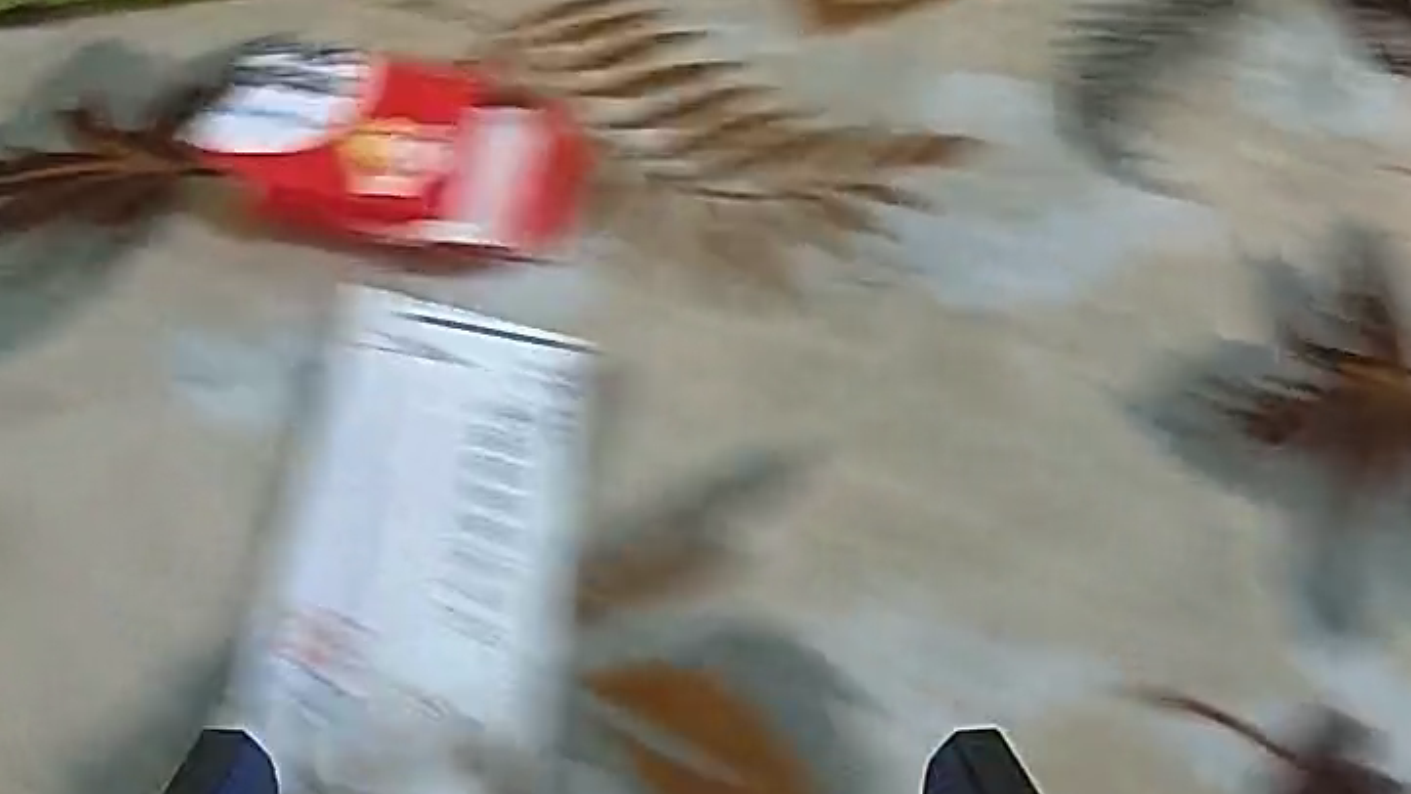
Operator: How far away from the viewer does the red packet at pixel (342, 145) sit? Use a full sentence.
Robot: The red packet at pixel (342, 145) appears at a camera distance of 0.287 metres.
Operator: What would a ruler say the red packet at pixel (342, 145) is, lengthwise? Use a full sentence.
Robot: Physically, the red packet at pixel (342, 145) is about 0.102 metres in length.
